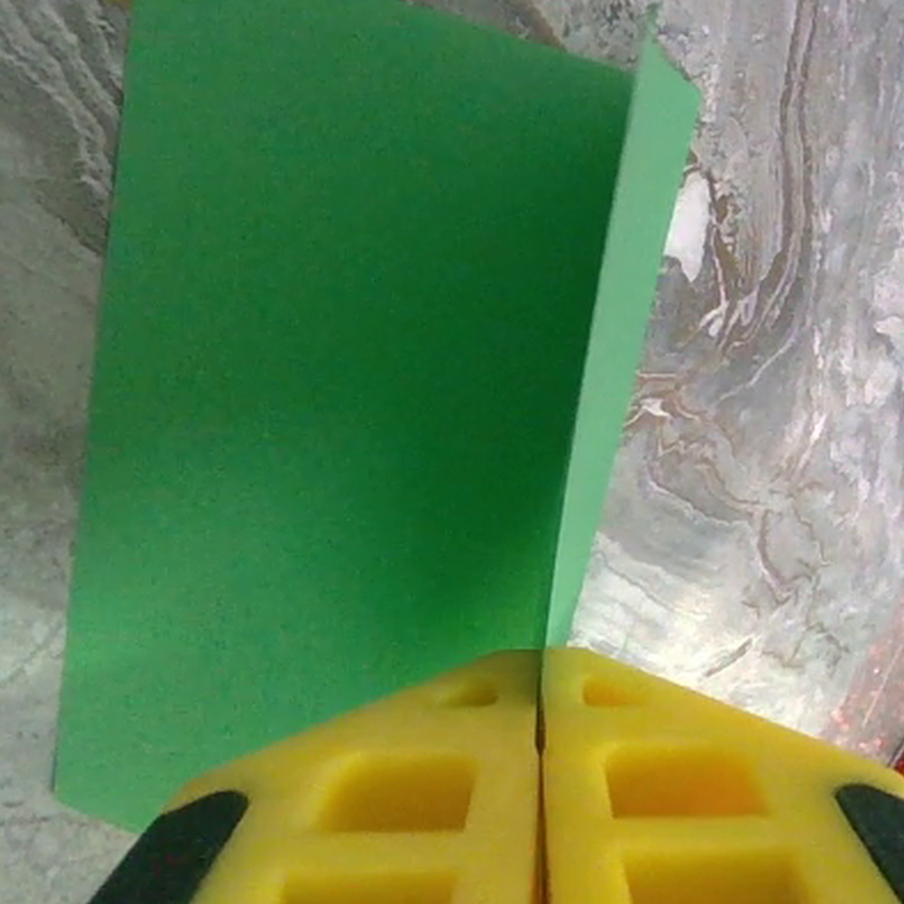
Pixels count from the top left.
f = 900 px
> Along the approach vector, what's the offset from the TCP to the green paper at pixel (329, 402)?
2.1 centimetres.
